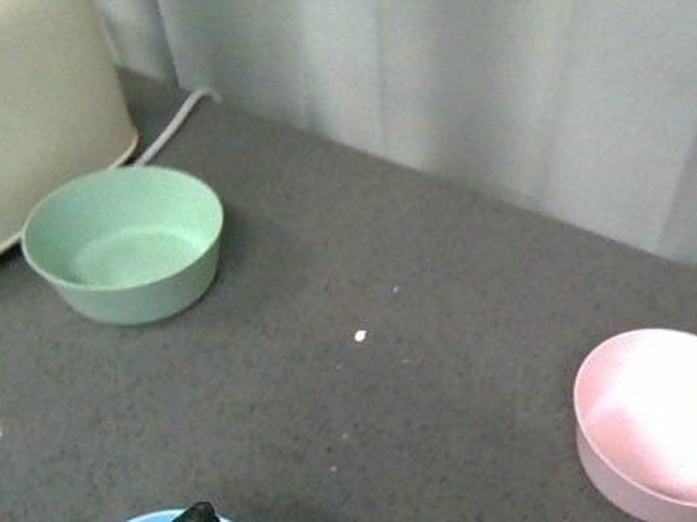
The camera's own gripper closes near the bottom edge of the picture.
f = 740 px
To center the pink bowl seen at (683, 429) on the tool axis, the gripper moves 12.7 centimetres to the right and 19.3 centimetres down.
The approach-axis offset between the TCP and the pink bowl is 28.9 centimetres.
